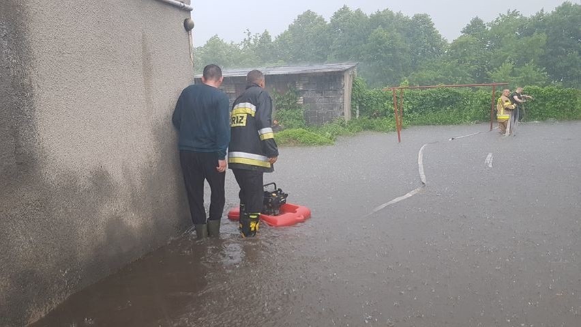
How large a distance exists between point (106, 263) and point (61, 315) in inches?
26.7

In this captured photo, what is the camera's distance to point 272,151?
200 inches

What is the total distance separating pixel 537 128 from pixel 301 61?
50346mm

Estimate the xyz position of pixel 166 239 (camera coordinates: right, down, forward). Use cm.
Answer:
(-132, 82, 498)

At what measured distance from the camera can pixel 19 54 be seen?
122 inches

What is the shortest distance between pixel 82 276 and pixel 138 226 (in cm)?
84

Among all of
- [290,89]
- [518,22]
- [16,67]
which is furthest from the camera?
[518,22]

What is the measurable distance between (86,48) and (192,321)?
231 cm

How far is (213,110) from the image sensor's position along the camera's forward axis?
4.80 meters

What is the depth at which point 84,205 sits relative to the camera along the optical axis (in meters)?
3.65

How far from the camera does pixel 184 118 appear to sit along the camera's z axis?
194 inches

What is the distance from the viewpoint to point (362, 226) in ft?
18.4

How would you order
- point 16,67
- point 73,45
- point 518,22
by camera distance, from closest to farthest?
point 16,67
point 73,45
point 518,22

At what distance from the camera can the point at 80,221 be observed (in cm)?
360

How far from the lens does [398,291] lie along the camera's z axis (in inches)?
147

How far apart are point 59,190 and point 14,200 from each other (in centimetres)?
41

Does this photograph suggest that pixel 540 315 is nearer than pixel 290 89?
Yes

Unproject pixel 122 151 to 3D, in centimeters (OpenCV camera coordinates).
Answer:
(-152, -10, 421)

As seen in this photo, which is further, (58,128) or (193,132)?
(193,132)

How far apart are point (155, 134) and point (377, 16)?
59212mm

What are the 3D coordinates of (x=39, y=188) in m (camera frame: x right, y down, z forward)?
(-1.73, 0.17, 3.22)

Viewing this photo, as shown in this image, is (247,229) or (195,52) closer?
(247,229)

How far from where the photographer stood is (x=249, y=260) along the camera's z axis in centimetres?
454
